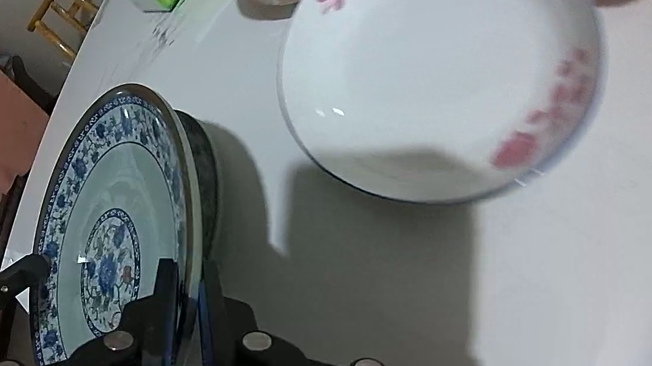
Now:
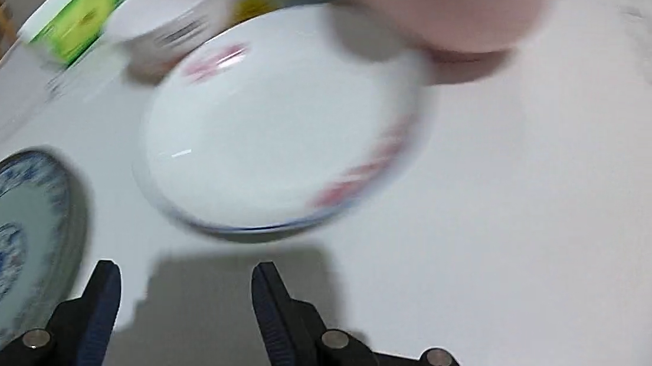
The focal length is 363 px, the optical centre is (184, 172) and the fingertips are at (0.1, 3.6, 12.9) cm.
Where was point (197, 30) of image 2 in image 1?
out of view
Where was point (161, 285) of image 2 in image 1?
[314, 264]
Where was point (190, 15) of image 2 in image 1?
out of view
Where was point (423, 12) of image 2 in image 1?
out of view
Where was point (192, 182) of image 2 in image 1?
[343, 135]
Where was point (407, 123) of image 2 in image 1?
[580, 59]
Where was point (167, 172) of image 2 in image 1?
[312, 122]
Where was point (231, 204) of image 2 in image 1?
[395, 163]
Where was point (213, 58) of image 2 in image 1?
out of view
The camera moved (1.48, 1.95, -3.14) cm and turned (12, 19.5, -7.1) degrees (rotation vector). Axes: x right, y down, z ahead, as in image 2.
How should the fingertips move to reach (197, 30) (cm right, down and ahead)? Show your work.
Same point in image 1: out of view, so can't triangulate
Estimated depth ≈ 24.3 cm
Right of the camera ≈ 0.9 cm
Down from the camera ≈ -10.0 cm
From the fingertips = (right, down, depth) − fingertips = (0.9, -10.0, 24.3) − (0.1, 3.6, 12.9) = (0.8, -13.6, 11.4) cm
Between the fingers? no
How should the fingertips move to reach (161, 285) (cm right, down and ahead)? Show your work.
Same point in image 1: (314, 264)
Lens distortion: small
Without the rotation = (314, 264) rotated by (-12, -19.5, 7.1) degrees = (173, 352)
Disparity in y = 352 − 285 = 67 px
Pixels from centre = 352 − 172 = 180 px
Depth = (focal length × move down − pixels from centre × move ahead) / disparity = (363 × 1.95 − 180 × (-3.14)) / 67 = (707.85 − (-565.2)) / 67 = 1273.05 / 67 = 19.0 cm
Right of the camera ≈ -1.3 cm
Down from the camera ≈ 6.1 cm
From the fingertips = (right, down, depth) − fingertips = (-1.3, 6.1, 19.0) − (0.1, 3.6, 12.9) = (-1.4, 2.5, 6.1) cm
Between the fingers? no
